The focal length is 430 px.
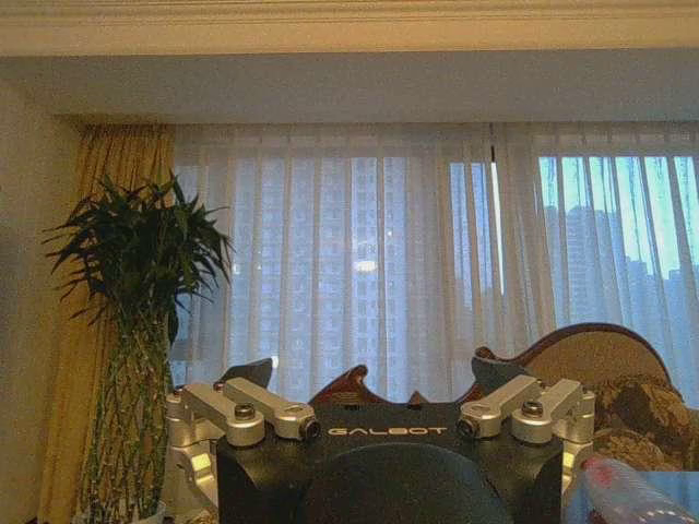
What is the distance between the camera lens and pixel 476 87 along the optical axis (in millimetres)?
2167

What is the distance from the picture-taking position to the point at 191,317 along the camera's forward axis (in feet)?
8.496

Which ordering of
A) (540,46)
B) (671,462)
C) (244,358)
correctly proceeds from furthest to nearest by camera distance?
(244,358) > (540,46) > (671,462)

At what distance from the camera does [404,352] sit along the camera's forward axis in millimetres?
2541

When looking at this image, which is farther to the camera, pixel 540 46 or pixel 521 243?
pixel 521 243

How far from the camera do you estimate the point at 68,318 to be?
242.2 centimetres

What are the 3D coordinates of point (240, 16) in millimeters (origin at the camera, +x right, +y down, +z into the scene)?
(-496, -1124, 1908)

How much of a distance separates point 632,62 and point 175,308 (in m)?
2.392

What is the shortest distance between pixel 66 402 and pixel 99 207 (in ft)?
4.168

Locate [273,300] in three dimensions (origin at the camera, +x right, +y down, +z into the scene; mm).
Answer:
(-471, 198, 2597)

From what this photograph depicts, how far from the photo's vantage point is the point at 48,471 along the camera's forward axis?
2.333 m

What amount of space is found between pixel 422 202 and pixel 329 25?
1.160 m

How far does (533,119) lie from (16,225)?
2845mm

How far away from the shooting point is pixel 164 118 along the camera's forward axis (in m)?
2.494

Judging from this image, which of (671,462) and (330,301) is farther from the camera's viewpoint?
(330,301)

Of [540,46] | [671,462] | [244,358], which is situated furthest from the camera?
[244,358]

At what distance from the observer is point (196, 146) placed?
2.764m

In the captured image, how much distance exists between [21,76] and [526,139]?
2821 mm

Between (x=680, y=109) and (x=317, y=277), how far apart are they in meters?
2.260

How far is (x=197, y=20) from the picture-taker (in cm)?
191.6

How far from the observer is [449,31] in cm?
188.6

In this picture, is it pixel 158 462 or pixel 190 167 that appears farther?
pixel 190 167

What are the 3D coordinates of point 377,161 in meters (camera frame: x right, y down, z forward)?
(0.163, -0.678, 2.727)
